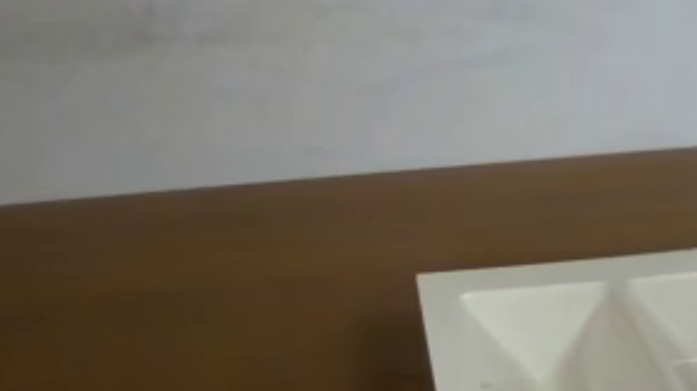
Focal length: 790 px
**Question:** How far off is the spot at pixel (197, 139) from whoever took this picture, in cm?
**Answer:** Maybe 61.9 cm.

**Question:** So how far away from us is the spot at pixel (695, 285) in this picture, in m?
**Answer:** 0.362 m or so.

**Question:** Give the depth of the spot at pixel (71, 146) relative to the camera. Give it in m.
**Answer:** Looks like 0.623 m.

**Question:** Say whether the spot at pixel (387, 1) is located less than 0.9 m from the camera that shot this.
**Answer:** Yes

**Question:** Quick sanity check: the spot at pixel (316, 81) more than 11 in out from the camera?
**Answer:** Yes

